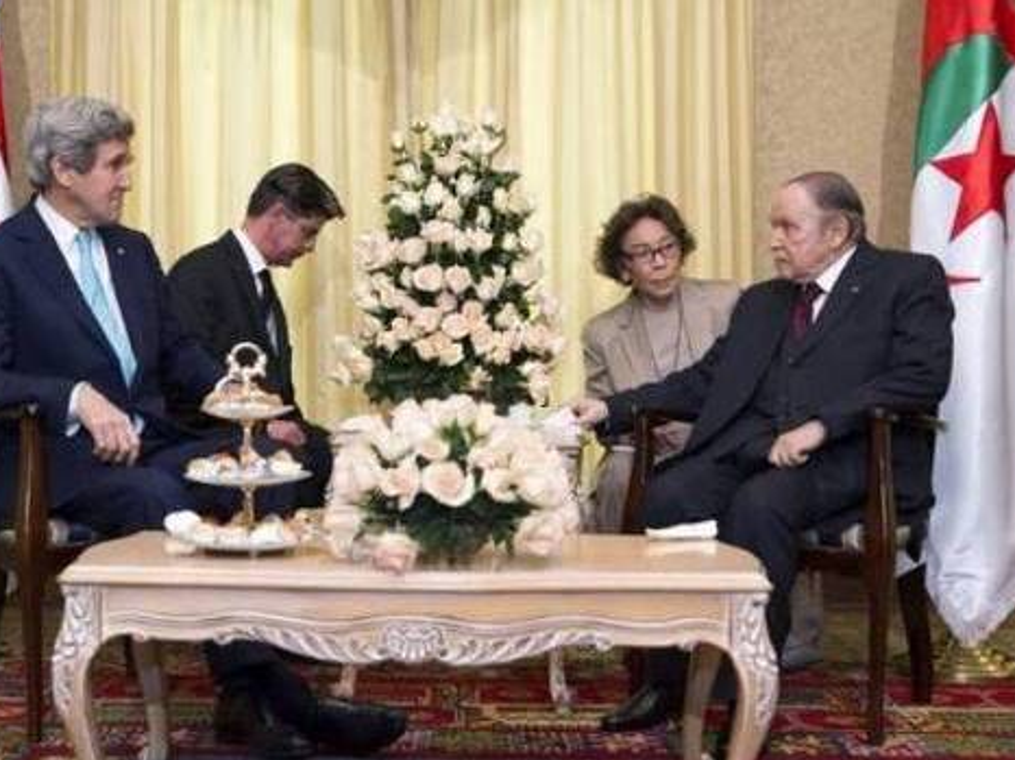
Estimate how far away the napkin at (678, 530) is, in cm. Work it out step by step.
Edges: (644, 532), (717, 529)
Real size: about 14.9 cm
Size in the image = sqrt((717 - 644)^2 + (532 - 529)^2) = 73 px
Focal length: about 1500 px
Distance from the camera = focal length * real size / size in the image = 1500 * 14.9 / 73 = 306.2 cm
